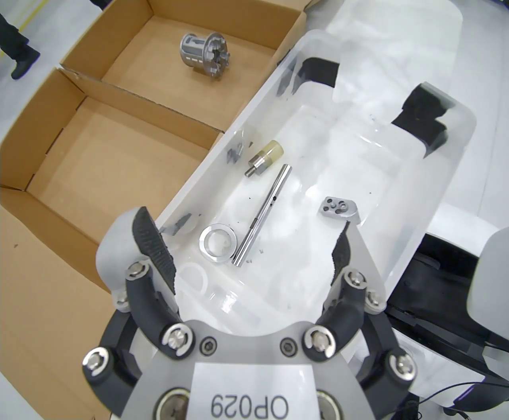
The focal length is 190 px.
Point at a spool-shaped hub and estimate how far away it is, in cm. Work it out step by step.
Location: (204, 59)
Endpoints: (181, 39), (228, 61)
Size in the image = √((228 - 181)² + (61 - 39)²) = 52 px
Real size ≈ 7.7 cm
Depth = focal length · real size / size in the image = 190 · 7.7 / 52 = 28.1 cm
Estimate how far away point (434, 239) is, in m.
0.506
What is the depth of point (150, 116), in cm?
27.2
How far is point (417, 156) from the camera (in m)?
0.243
